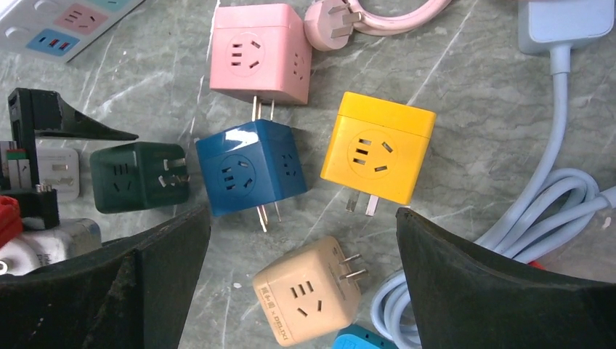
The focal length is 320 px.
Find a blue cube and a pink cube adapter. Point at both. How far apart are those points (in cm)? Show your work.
Blue cube: pixel (249, 158), depth ≈ 22.0 cm
Pink cube adapter: pixel (261, 49), depth ≈ 21.5 cm
Difference across the image ≈ 7.5 cm
Depth difference = 22.0 − 21.5 = 0.5 cm
Distance = √(difference across the image² + depth difference²) = √(7.5² + 0.5²) = 7.5 cm
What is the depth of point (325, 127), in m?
0.266
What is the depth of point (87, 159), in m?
0.346
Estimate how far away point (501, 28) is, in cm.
22.5
